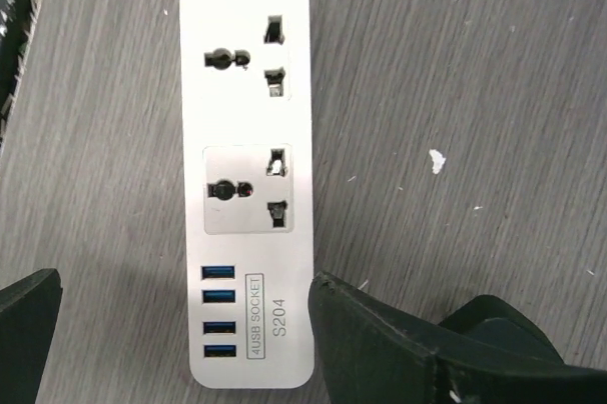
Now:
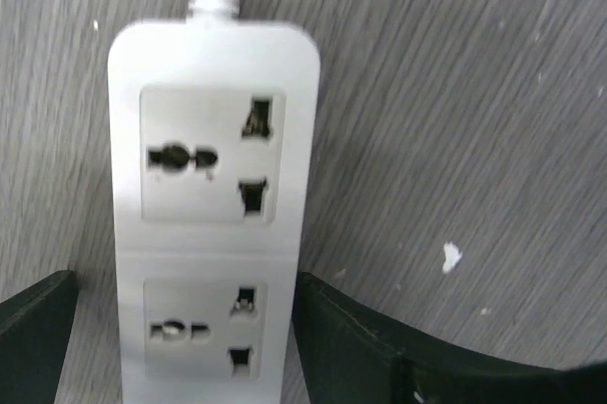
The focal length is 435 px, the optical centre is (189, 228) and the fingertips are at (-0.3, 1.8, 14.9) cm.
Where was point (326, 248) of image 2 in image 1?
[336, 159]
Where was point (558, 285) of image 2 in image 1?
[532, 180]
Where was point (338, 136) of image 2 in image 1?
[333, 71]
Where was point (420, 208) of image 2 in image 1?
[403, 122]
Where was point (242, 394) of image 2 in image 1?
[282, 244]
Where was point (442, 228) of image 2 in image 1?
[424, 137]
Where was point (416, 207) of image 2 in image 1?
[400, 121]
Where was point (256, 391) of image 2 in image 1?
[293, 241]
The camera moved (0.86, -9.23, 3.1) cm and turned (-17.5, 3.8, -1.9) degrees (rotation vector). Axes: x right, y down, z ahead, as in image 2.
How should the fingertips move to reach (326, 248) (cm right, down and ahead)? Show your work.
Match in image 1: (336, 159)
Lens distortion: small
Corrected for the turn = (336, 159) rotated by (17.5, -3.8, 1.9) degrees = (322, 19)
Shift in y = 19 - 248 = -229 px
Pixels from centre = 19 - 228 = -209 px
Depth = (focal length * move down - pixels from centre * move ahead) / shift = (435 * (-9.23) - (-209) * 3.1) / (-229) = (-4015.05 - (-647.9)) / (-229) = -3367.15 / (-229) = 14.7 cm
Right of the camera = (x - centre x) * depth / focal length = (326 - 189) * 14.7 / 435 = 4.6 cm
Down from the camera = (y - centre y) * depth / focal length = (248 - 228) * 14.7 / 435 = 0.7 cm
From the fingertips = (right, down, depth) - fingertips = (4.6, 0.7, 14.7) - (-0.3, 1.8, 14.9) = (4.9, -1.1, -0.2) cm
Between the fingers? maybe
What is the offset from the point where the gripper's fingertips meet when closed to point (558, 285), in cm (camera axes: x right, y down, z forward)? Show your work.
Match in image 1: (532, 180)
Lens distortion: small
Corrected for the turn = (532, 180) rotated by (17.5, -3.8, 1.9) degrees = (515, 54)
Shift in y = 54 - 285 = -231 px
Pixels from centre = 54 - 228 = -174 px
Depth = (focal length * move down - pixels from centre * move ahead) / shift = (435 * (-9.23) - (-174) * 3.1) / (-231) = (-4015.05 - (-539.4)) / (-231) = -3475.65 / (-231) = 15.0 cm
Right of the camera ~ 12.9 cm
Down from the camera ~ 2.0 cm
From the fingertips = (right, down, depth) - fingertips = (12.9, 2.0, 15.0) - (-0.3, 1.8, 14.9) = (13.2, 0.2, 0.1) cm
Between the fingers? no
